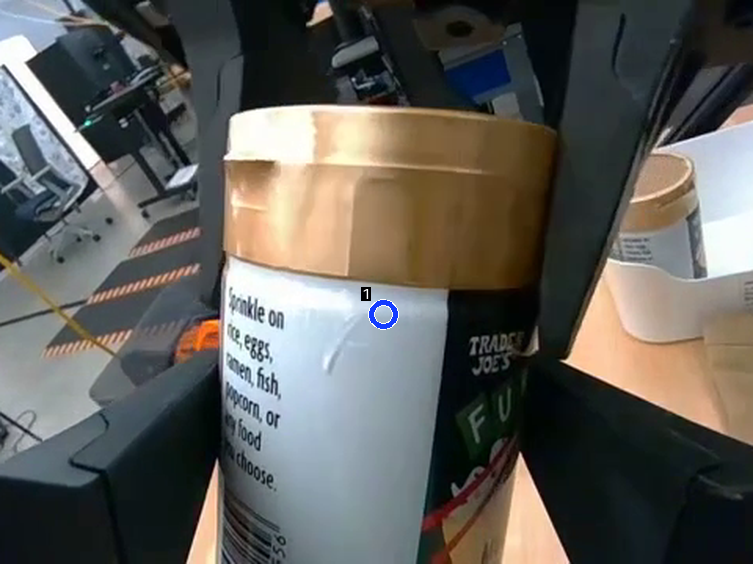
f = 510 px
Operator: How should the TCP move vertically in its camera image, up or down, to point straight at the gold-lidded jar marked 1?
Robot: up
